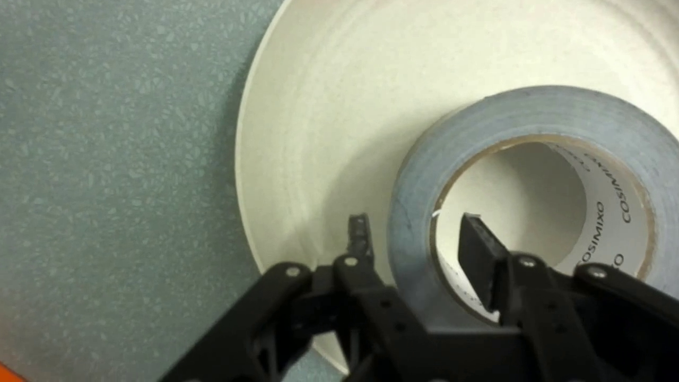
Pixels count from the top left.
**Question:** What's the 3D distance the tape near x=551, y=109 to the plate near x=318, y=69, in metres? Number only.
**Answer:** 0.118

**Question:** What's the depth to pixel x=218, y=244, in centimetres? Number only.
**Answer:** 24.8

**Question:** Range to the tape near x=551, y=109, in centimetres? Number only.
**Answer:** 14.6

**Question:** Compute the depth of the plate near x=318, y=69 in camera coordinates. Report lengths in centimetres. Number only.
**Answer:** 21.1

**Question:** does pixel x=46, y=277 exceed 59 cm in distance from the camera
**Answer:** No.

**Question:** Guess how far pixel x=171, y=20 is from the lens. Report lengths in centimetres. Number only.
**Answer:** 23.1

